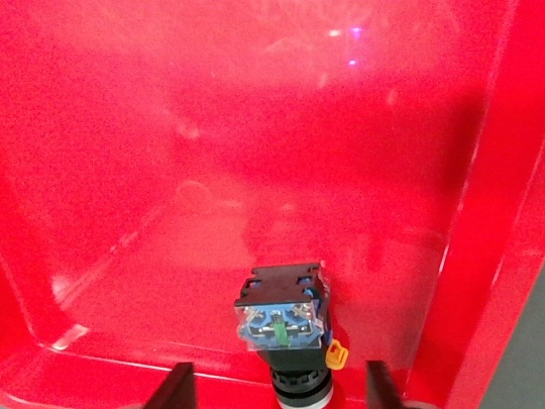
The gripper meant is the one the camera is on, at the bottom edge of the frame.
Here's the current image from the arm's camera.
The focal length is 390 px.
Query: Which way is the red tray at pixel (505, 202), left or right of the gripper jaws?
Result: right
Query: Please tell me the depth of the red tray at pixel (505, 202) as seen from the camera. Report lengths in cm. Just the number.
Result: 12.9
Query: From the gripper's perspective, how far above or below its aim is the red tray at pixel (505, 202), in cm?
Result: 8.0 up
